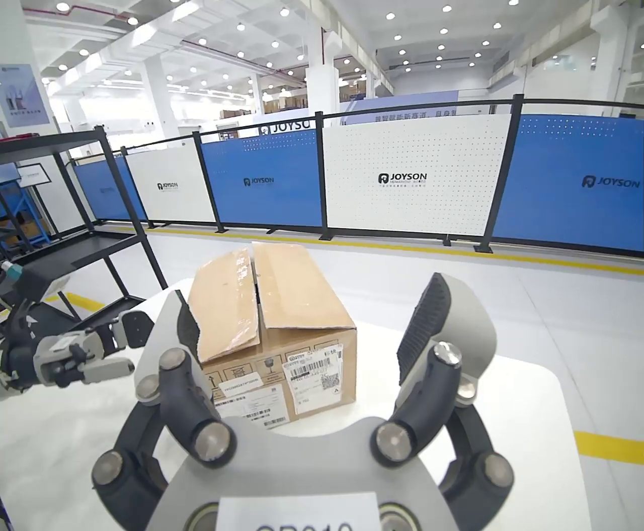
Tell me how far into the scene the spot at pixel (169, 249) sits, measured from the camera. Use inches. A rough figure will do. That's 110 inches.
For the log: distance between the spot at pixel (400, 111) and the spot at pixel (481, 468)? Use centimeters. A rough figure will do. About 240 centimeters, straight-line.
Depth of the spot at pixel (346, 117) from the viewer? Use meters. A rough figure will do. Roughly 2.16 meters.
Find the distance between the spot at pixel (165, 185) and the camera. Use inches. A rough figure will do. About 122 inches.
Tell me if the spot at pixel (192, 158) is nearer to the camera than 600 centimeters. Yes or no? yes
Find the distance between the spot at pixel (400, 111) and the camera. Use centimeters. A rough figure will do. Roughly 195 centimeters.
